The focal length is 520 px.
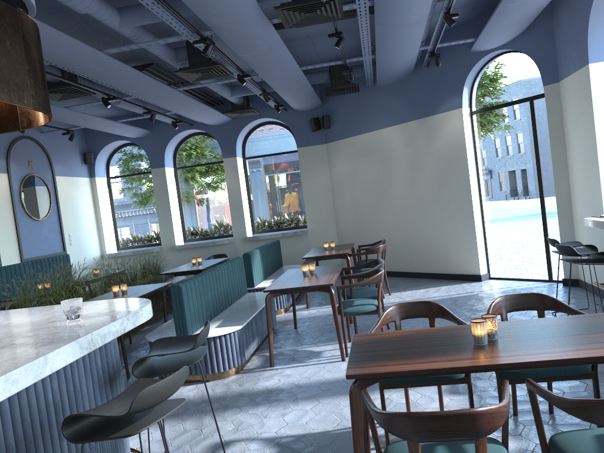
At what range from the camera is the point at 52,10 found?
18.1ft

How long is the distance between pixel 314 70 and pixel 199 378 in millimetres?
6331

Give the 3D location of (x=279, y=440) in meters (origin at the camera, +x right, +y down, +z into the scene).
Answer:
(-0.15, 1.43, 3.51)

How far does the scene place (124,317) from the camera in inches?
105

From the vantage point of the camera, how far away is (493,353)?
95.5 inches

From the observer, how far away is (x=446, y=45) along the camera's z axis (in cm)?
731

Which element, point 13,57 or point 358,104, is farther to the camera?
point 358,104

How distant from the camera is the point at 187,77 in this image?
6922 mm

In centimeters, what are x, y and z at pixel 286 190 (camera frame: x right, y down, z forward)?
(-34, -79, 1132)

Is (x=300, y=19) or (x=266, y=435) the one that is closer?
(x=266, y=435)

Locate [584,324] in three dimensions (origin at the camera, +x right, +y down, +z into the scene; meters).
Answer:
(1.46, 0.50, 2.70)

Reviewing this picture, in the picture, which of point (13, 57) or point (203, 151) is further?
point (203, 151)

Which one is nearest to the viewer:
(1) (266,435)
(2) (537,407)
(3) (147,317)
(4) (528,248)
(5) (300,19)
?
(2) (537,407)

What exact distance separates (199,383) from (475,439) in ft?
11.6

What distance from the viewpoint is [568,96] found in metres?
6.48

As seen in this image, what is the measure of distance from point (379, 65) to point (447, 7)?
81.1 inches

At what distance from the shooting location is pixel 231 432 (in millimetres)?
3741

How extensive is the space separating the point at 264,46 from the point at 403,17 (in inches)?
62.1

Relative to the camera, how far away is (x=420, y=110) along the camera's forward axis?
860 centimetres

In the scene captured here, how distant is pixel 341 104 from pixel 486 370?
325 inches

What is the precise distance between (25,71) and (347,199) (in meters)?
8.05

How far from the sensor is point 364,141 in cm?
974

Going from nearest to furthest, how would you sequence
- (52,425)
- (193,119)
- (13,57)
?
(52,425) < (13,57) < (193,119)
